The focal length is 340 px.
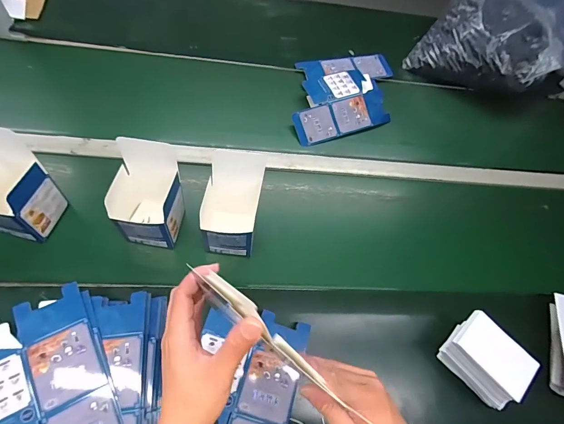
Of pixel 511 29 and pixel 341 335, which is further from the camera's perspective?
pixel 511 29

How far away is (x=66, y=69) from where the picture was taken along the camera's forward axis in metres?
0.82

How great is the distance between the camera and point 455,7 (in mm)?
815

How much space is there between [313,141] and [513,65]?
48.6cm

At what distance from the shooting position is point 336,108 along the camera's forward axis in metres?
0.75

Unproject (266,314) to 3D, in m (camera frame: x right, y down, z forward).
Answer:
(-0.025, 0.163, 0.544)

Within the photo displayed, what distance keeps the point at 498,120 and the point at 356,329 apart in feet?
2.38

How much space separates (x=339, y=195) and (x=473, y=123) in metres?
0.55

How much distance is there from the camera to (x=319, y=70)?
0.81m

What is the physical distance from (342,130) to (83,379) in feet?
2.08

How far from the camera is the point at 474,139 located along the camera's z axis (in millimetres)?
992

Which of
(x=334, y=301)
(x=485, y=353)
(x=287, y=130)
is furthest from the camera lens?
(x=287, y=130)

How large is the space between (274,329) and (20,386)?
0.33 m

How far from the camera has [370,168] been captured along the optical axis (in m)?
0.72

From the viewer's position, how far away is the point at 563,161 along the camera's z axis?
901mm

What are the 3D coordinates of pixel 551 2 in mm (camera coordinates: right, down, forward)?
(641, -495, 807)

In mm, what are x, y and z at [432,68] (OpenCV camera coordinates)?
(372, -353, 837)

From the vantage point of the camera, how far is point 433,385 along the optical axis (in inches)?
23.97

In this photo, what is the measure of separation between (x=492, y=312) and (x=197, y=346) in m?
0.56

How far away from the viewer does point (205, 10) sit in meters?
0.84

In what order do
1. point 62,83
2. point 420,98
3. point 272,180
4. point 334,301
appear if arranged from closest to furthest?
point 334,301, point 272,180, point 62,83, point 420,98

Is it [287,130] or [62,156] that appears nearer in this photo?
[62,156]

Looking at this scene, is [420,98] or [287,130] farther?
[420,98]
